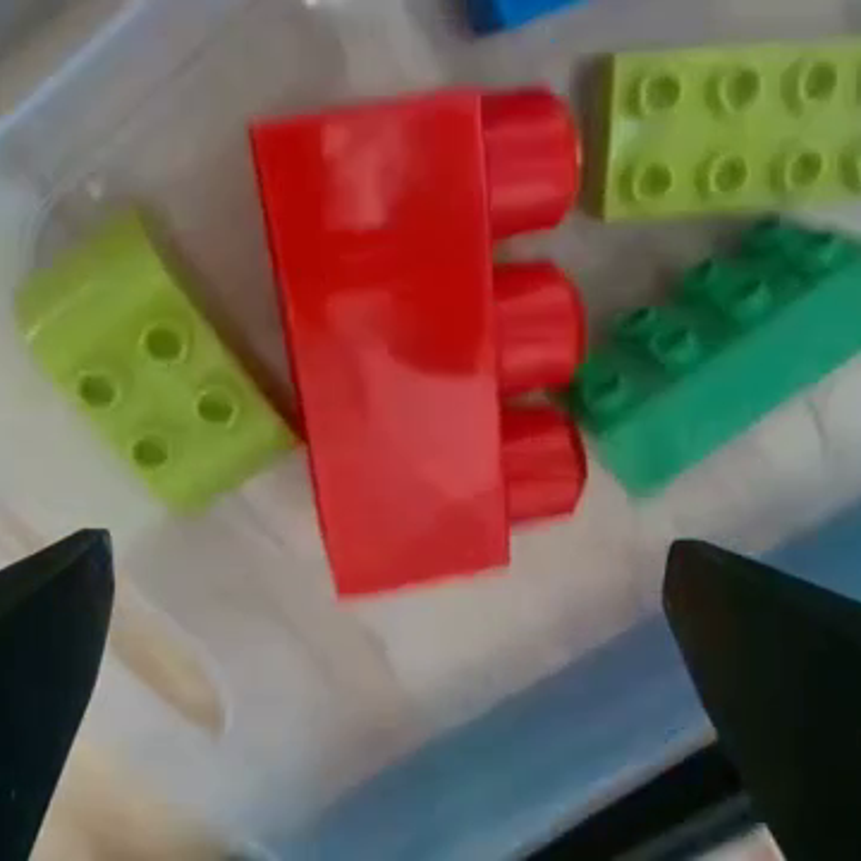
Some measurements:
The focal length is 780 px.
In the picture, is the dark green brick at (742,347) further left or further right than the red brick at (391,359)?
Right

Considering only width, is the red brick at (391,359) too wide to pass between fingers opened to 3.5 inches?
No

